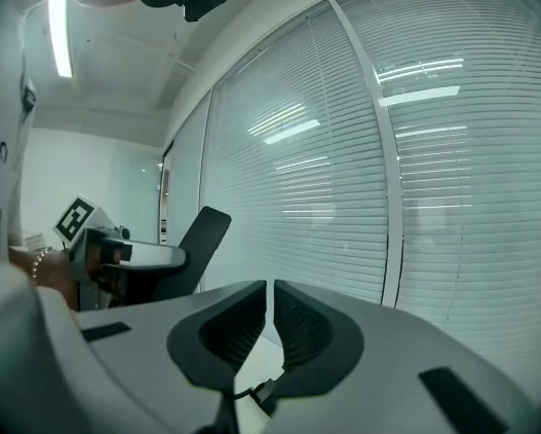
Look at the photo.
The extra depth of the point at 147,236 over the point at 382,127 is one hundred ninety-five centimetres.
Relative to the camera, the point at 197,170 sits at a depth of one hundred three centimetres.
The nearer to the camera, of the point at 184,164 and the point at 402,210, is the point at 402,210.
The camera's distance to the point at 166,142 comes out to two hundred six centimetres.
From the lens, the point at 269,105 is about fifty-nine centimetres away.
